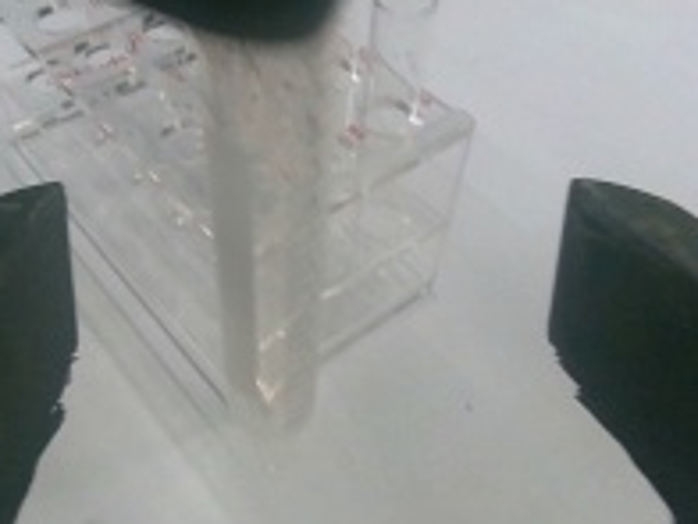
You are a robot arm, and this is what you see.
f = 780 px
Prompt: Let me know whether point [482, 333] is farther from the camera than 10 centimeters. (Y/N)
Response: Y

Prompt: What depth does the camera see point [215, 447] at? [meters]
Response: 0.219 meters or so.

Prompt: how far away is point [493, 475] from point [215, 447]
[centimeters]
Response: Best guess: 7.8 centimeters.

